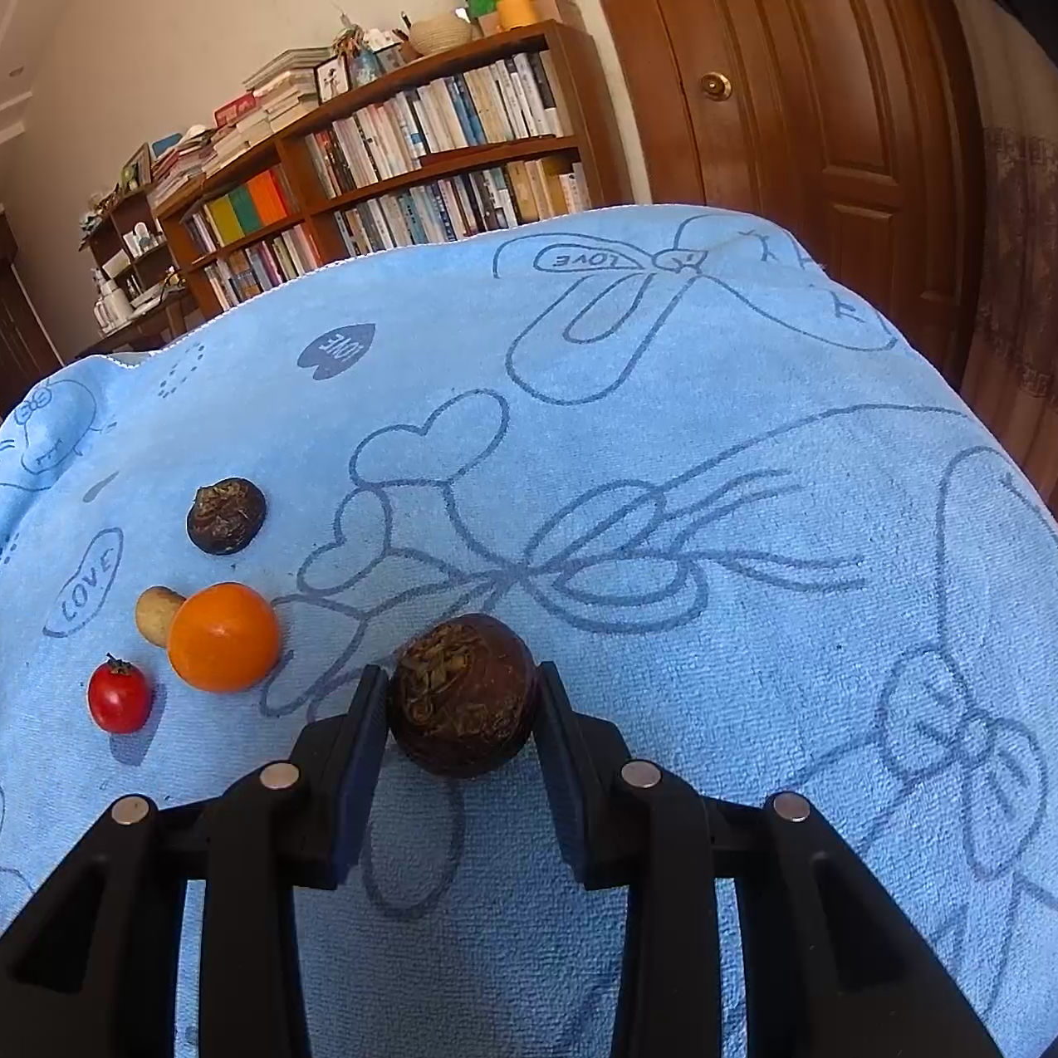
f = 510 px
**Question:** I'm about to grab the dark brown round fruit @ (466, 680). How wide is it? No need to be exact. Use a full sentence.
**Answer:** The span of the dark brown round fruit @ (466, 680) from edge to edge is 3 cm.

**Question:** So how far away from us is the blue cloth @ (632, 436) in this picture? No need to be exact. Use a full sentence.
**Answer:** The camera sees the blue cloth @ (632, 436) at a depth of 19 cm.

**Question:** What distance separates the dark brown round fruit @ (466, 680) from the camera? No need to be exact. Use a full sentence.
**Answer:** The depth of the dark brown round fruit @ (466, 680) is 11 cm.

